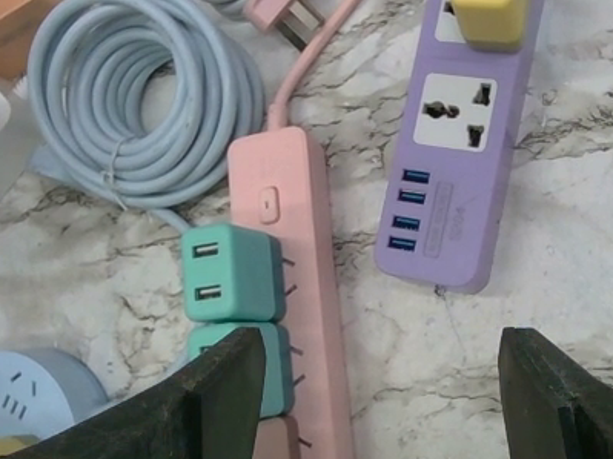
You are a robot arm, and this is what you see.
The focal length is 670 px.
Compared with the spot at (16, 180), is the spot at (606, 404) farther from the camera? nope
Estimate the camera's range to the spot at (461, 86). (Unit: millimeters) 297
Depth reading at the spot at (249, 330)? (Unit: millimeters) 144
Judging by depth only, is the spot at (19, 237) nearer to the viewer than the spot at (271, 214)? nope
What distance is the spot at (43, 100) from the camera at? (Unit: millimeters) 371
